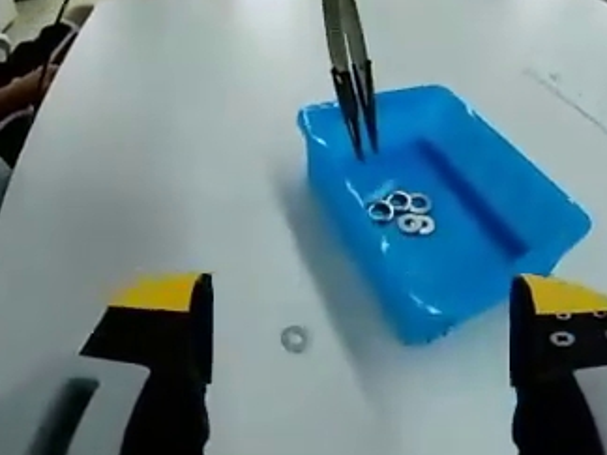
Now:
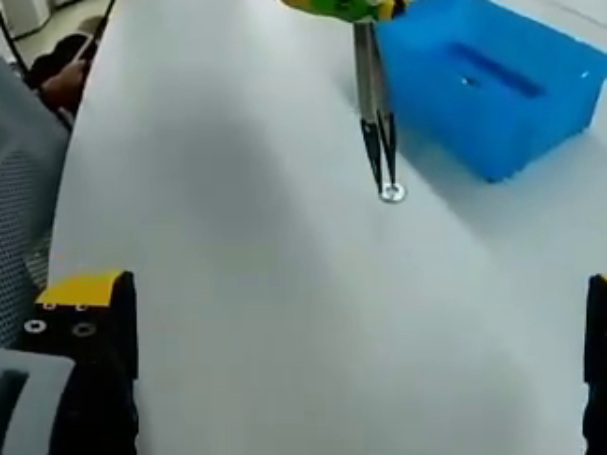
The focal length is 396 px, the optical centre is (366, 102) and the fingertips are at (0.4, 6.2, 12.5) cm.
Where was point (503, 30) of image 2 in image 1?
[475, 141]
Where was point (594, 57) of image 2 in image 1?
[569, 210]
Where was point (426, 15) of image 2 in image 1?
[396, 108]
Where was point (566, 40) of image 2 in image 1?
[542, 179]
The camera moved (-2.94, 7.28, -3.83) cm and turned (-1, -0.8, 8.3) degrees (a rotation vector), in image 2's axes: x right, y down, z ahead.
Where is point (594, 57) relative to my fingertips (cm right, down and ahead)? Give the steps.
Same point in image 1: (569, 210)
Lens distortion: too large to triangulate
Depth ≈ 24.2 cm
Right of the camera ≈ 15.9 cm
Down from the camera ≈ -3.1 cm
From the fingertips = (right, down, depth) - fingertips = (15.9, -3.1, 24.2) - (0.4, 6.2, 12.5) = (15.5, -9.3, 11.7) cm
Between the fingers? no
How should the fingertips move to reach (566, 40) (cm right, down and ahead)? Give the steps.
Same point in image 1: (542, 179)
Lens distortion: too large to triangulate
Depth ≈ 26.3 cm
Right of the camera ≈ 14.7 cm
Down from the camera ≈ -4.6 cm
From the fingertips = (right, down, depth) - fingertips = (14.7, -4.6, 26.3) - (0.4, 6.2, 12.5) = (14.3, -10.8, 13.8) cm
Between the fingers? no
